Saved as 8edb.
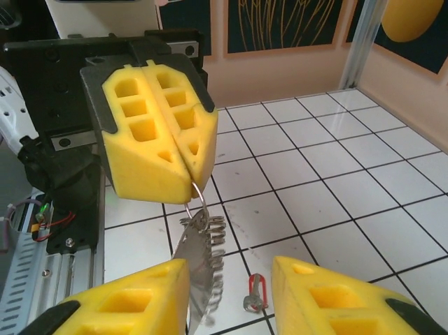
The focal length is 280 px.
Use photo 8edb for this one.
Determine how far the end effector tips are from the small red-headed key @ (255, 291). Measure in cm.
31.1 cm
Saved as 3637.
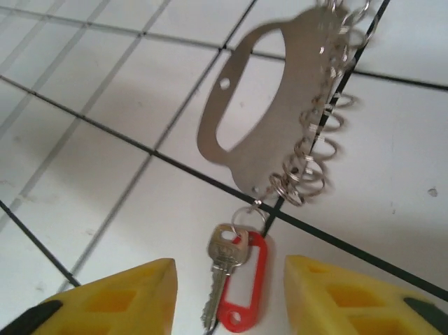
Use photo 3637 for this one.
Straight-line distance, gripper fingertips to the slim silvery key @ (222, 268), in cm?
5.8 cm
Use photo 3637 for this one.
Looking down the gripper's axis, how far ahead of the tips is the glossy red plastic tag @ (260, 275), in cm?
3.3 cm
